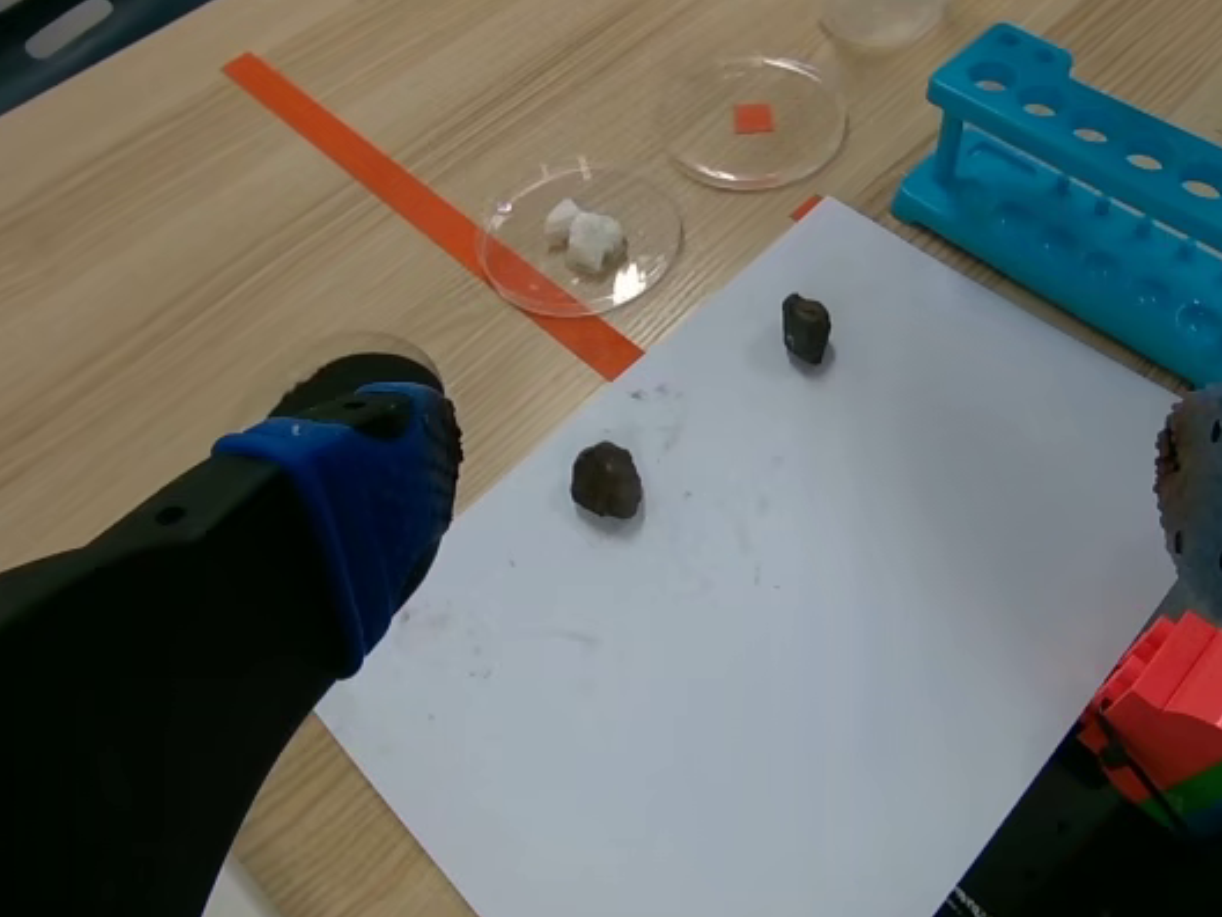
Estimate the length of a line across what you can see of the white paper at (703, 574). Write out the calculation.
Actual size ≈ 20.9 cm
Edge pixels: (537, 450), (1011, 805)
Size in pixels = √((1011 − 537)² + (805 − 450)²) = 592 px
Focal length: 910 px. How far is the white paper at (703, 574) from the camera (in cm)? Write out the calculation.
Distance = focal length × actual size / size in pixels = 910 × 20.9 / 592 = 32.1 cm
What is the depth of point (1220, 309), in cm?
35.3
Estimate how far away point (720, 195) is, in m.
0.425
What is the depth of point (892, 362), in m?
0.369
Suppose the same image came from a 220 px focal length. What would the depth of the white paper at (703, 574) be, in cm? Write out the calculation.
Distance = focal length × actual size / size in pixels = 220 × 20.9 / 592 = 7.8 cm
